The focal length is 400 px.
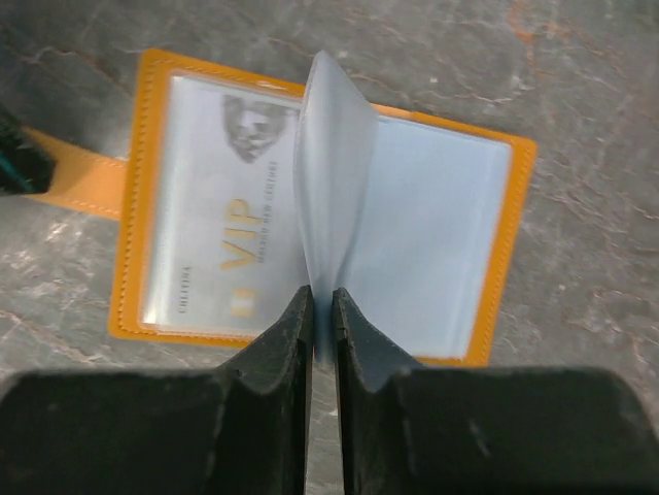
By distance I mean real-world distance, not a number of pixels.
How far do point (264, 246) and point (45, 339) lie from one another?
9.0 centimetres

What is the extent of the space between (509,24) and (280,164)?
4.51 inches

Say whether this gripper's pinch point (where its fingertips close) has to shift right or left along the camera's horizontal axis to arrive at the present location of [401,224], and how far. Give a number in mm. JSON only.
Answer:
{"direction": "right", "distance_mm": 32}

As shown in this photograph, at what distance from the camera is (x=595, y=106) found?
18.3 cm

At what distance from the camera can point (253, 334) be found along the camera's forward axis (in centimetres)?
16.5

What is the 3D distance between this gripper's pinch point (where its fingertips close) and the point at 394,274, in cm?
3.6

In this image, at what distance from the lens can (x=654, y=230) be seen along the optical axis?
199 millimetres

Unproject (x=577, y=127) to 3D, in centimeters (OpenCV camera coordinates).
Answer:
(11.4, -5.5, 18.3)

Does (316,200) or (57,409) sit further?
(316,200)

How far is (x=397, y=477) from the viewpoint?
0.133ft

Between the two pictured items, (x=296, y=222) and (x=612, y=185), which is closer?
(x=296, y=222)

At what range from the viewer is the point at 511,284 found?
7.39 inches

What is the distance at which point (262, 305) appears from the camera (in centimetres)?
16.3

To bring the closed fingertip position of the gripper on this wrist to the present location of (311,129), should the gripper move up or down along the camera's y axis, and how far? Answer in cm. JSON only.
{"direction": "up", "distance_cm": 6.3}

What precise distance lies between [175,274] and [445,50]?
0.465 ft

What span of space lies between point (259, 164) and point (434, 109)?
7.6 centimetres

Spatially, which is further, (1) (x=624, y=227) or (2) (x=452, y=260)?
(1) (x=624, y=227)

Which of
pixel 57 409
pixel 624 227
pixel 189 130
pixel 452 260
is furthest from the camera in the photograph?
pixel 624 227

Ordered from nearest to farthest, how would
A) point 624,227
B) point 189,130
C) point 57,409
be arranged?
point 57,409
point 189,130
point 624,227

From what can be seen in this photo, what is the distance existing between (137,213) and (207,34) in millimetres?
71

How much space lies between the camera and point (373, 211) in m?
0.162

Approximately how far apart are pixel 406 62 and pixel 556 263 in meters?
0.117

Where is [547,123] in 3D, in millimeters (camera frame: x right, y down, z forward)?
(98, -56, 179)

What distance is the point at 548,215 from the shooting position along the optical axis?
0.186 meters

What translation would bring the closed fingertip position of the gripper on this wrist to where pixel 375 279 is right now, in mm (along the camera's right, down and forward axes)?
(22, -5, 17)

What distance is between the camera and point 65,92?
5.55 inches

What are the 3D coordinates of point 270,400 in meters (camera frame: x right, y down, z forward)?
(-0.006, 0.016, 0.043)
